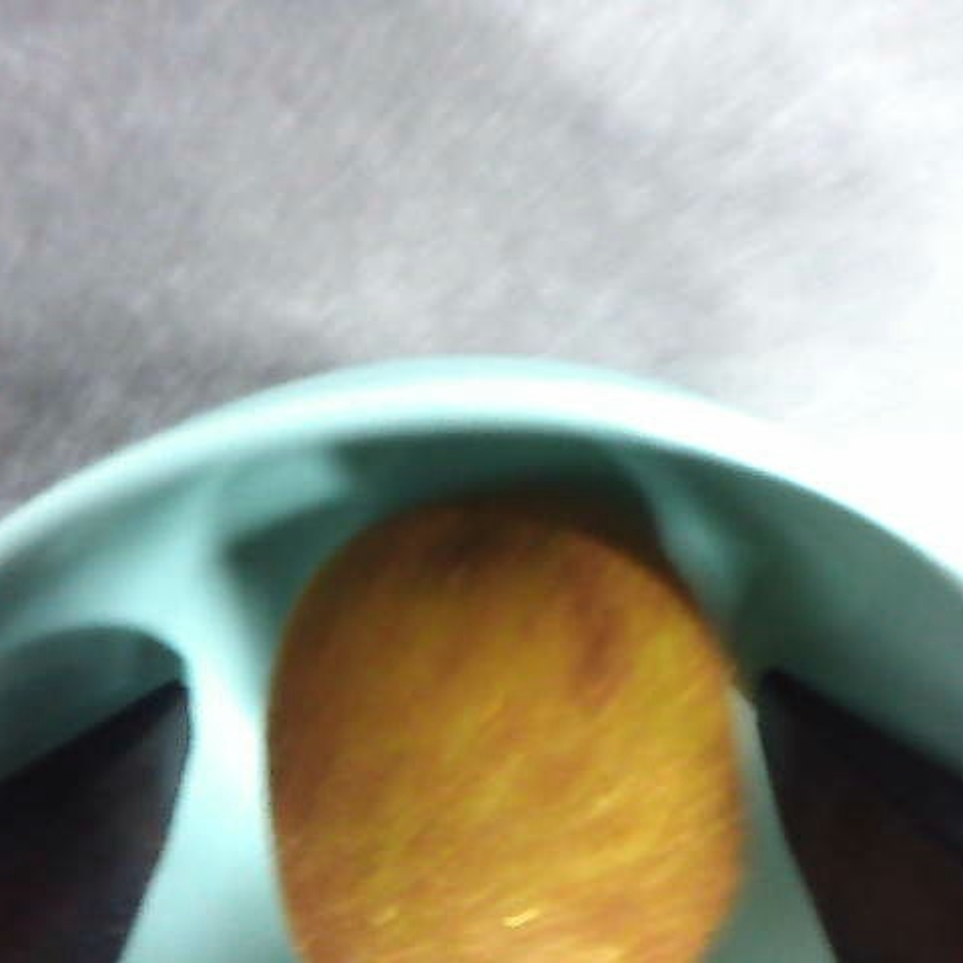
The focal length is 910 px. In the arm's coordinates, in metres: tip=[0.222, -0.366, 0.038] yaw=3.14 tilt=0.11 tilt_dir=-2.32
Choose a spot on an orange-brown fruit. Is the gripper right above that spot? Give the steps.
Orange-brown fruit: at (504, 745)
Going straight down, the gripper lands at: (486, 701)
Error right in the image ≈ -0.001 m
Error up in the image ≈ 0.012 m (measured in the arm's xy plane; from this camera angle, the point appears below the landing spot)
Image right, in the arm's axes = (cos(yaw), sin(yaw)) = (cos(3.14), sin(3.14)) = (-1.000, 0.002)
Image up, in the arm's axes = (-sin(yaw), cos(yaw)) = (-0.002, -1.000)
Move = error right × image right + error up × image up = -0.001 × (-1.000, 0.002) + 0.012 × (-0.002, -1.000) = (0.001, -0.012) m
Target = tip + move = (0.222, -0.366) + (0.001, -0.012) = (0.223, -0.378) m
Distance to move = √(0.001² + (-0.012)²) = 0.012 m
Lined up (within 0.02 m)? 0.012 < 0.02, so yes
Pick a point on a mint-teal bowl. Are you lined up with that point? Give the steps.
Mint-teal bowl: at (426, 412)
Going straight down, the gripper lands at: (486, 701)
Error right in the image ≈ -0.008 m
Error up in the image ≈ 0.048 m
Image right, in the arm's axes = (cos(yaw), sin(yaw)) = (cos(3.14), sin(3.14)) = (-1.000, 0.002)
Image up, in the arm's axes = (-sin(yaw), cos(yaw)) = (-0.002, -1.000)
Move = error right × image right + error up × image up = -0.008 × (-1.000, 0.002) + 0.048 × (-0.002, -1.000) = (0.008, -0.048) m
Target = tip + move = (0.222, -0.366) + (0.008, -0.048) = (0.230, -0.414) m
Distance to move = √(0.008² + (-0.048)²) = 0.049 m
Lined up (within 0.02 m)? 0.049 ≥ 0.02, so no
